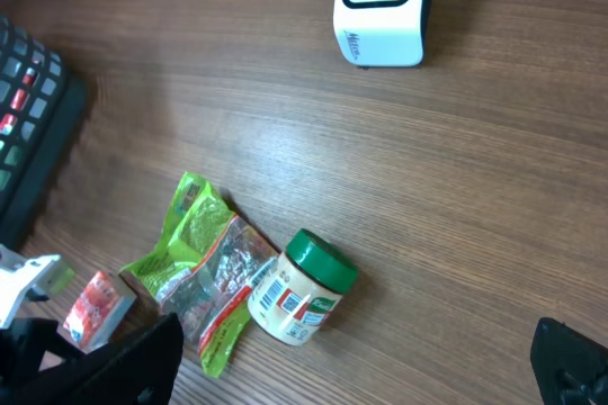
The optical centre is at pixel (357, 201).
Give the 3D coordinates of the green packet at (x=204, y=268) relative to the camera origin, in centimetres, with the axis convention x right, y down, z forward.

(-16.0, 7.0, 38.1)

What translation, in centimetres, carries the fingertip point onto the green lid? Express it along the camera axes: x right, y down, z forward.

(-3.0, 1.1, 20.2)

